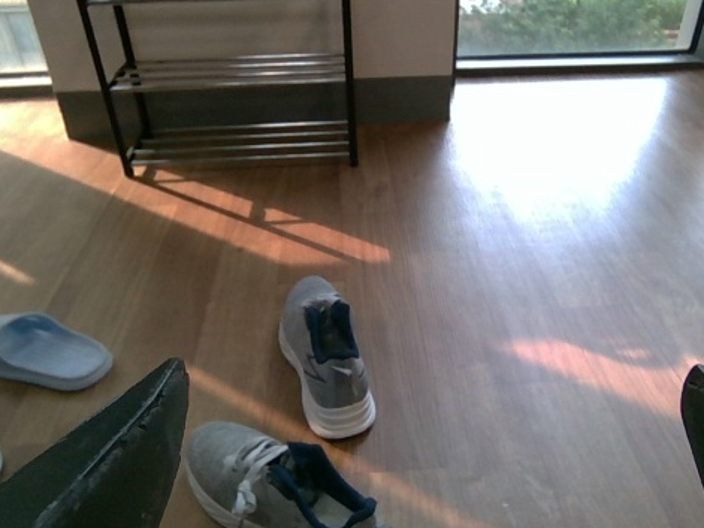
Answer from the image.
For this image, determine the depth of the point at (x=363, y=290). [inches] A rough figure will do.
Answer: about 37 in
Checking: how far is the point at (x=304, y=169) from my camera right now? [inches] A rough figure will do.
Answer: about 50 in
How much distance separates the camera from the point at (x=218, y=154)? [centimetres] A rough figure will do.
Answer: about 135 cm
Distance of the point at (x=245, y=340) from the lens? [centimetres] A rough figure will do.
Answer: about 85 cm
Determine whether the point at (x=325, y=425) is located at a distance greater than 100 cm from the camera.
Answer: no
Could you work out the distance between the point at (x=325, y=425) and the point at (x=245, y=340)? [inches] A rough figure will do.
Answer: about 8 in
